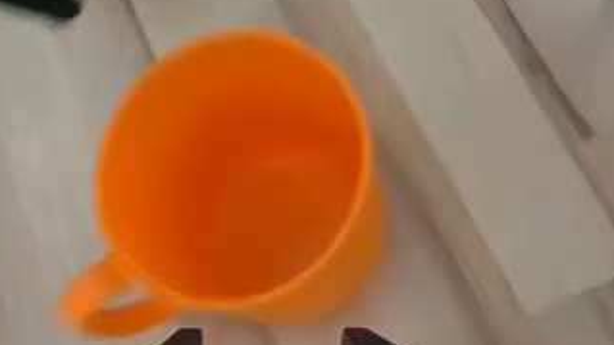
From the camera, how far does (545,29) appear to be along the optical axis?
0.900ft

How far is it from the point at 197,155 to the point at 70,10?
0.07 meters

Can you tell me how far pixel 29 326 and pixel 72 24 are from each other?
15.9 cm

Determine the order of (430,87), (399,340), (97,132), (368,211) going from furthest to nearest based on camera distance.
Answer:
1. (97,132)
2. (430,87)
3. (399,340)
4. (368,211)

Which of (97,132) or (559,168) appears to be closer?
(559,168)

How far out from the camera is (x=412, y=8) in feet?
0.95

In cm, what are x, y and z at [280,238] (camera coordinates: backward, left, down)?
(-26.6, 1.2, 2.8)

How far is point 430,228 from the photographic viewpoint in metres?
0.26

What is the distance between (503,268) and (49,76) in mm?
238

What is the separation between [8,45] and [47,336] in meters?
0.16

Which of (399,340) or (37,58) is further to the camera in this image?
(37,58)

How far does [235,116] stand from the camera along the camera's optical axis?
23.9 centimetres

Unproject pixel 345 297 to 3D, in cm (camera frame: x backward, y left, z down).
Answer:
(-24.4, -1.4, 4.9)

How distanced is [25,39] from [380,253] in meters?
0.22

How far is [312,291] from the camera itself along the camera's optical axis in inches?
7.53

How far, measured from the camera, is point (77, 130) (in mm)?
309

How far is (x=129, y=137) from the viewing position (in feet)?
0.67

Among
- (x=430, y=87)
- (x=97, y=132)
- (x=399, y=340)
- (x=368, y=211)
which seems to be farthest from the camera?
(x=97, y=132)

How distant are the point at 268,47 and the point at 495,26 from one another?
121 millimetres

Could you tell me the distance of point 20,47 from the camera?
1.091 ft

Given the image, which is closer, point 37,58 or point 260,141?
point 260,141

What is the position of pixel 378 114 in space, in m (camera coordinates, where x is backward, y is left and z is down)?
(-0.278, -0.029, -0.024)

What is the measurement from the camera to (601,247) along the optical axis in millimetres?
244
